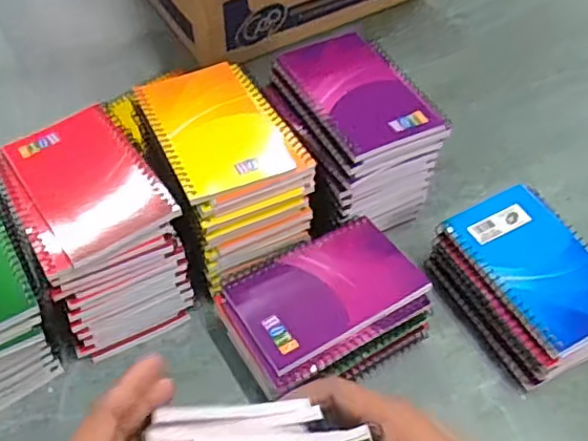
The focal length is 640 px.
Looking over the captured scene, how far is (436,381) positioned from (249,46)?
41.1 centimetres

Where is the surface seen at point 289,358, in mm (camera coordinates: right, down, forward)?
(-3, 93, 433)

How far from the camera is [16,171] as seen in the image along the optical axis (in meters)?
0.470

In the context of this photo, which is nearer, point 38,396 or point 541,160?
point 38,396

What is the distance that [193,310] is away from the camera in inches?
20.46

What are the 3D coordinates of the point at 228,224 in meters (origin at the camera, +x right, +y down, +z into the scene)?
(-0.048, 0.003, 0.467)

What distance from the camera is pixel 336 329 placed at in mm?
445

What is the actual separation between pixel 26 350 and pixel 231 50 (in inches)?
15.50

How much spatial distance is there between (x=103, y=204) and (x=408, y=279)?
8.89 inches

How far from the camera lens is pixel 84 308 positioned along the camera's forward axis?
455 mm

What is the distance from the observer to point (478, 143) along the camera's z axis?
65.0 centimetres

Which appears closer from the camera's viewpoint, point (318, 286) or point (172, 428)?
point (172, 428)

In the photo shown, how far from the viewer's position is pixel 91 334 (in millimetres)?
476

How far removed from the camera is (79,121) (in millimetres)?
497

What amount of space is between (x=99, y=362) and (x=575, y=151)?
0.495 m

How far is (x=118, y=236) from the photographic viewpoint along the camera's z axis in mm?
438

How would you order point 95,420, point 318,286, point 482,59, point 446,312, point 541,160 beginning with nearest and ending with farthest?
point 95,420
point 318,286
point 446,312
point 541,160
point 482,59

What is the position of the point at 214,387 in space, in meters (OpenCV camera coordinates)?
(-0.059, 0.125, 0.477)

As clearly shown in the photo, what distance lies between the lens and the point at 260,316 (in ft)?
1.485

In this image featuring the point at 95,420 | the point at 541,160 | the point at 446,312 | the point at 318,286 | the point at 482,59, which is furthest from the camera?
the point at 482,59

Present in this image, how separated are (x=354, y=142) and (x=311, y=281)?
0.109 metres

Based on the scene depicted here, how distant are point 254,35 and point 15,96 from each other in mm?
264

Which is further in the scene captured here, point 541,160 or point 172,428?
point 541,160
